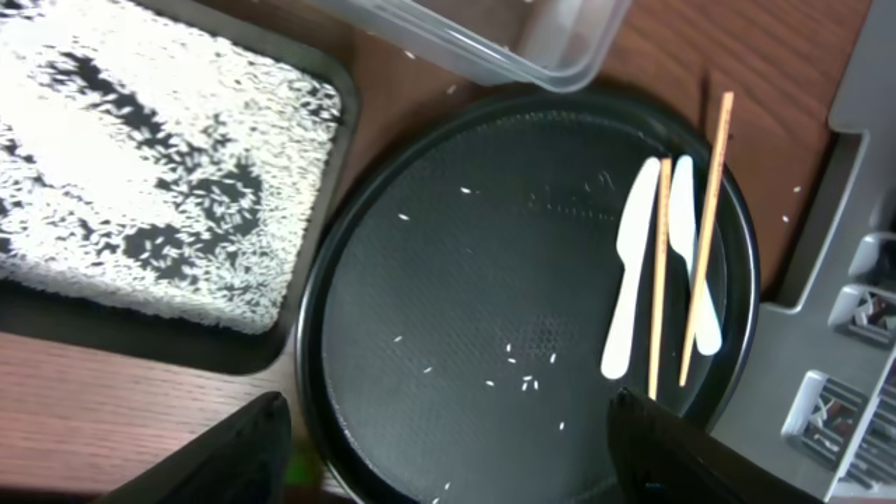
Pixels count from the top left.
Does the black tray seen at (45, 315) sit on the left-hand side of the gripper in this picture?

yes

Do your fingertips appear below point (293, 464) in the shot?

No.

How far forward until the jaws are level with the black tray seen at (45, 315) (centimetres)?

Still 13.5 cm.

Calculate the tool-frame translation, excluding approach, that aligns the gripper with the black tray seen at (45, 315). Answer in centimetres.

Move 22.3 cm left and 6.8 cm down.

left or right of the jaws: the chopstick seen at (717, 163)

The answer is right.

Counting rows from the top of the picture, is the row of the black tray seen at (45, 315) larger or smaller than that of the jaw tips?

The row number is smaller for the black tray seen at (45, 315).

